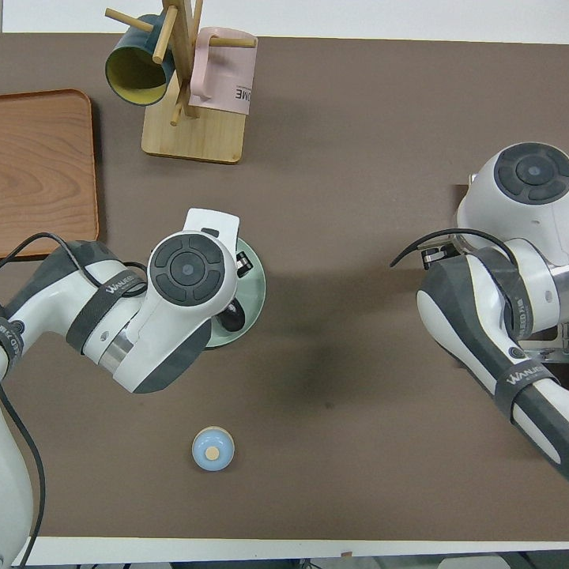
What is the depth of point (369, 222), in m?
0.862
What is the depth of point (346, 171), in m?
0.876
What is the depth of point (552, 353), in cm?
80.9
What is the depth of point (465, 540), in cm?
81.6
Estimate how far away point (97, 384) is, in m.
0.842
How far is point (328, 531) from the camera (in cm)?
81.7
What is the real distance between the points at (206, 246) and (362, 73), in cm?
54.6
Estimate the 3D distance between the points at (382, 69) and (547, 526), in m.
0.758
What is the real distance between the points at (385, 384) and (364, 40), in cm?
55.6
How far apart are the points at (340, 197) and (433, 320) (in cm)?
37.6
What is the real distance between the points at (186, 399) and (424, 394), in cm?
36.9
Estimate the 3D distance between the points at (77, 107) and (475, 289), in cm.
66.8
